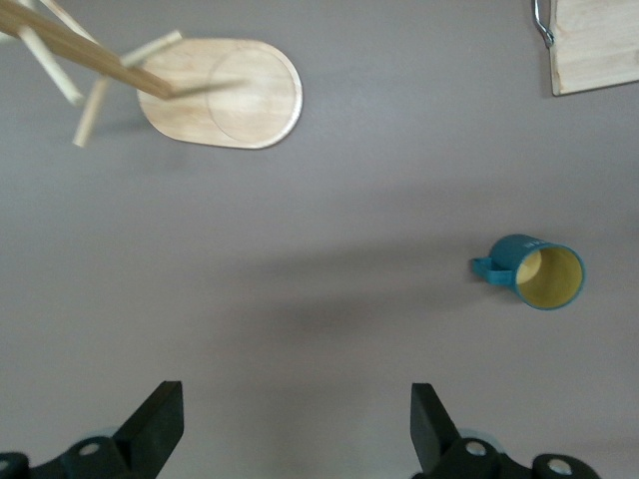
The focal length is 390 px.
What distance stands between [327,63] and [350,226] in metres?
0.22

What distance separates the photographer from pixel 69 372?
0.60 metres

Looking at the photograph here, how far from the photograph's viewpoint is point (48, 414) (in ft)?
2.02

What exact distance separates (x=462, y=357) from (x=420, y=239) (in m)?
0.19

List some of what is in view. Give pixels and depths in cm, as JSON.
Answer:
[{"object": "rack", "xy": [225, 92], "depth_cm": 50.6}, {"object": "cup", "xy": [538, 272], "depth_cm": 51.9}]

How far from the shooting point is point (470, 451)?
103mm

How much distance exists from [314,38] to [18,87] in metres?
0.41

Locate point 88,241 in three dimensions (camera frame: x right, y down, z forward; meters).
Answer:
(-0.342, -0.003, 0.560)

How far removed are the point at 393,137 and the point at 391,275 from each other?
0.19 m

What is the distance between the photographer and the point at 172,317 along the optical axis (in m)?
0.58

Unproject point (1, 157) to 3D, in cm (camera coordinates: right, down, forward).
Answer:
(-45.2, -12.2, 54.1)

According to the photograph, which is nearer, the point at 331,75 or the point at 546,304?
the point at 546,304

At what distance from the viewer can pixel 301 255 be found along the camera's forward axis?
1.812 ft

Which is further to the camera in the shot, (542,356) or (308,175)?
(542,356)

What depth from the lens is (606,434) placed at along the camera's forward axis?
587 mm

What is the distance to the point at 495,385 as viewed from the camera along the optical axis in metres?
0.58

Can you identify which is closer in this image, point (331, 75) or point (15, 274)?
point (331, 75)

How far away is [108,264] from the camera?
22.28 inches
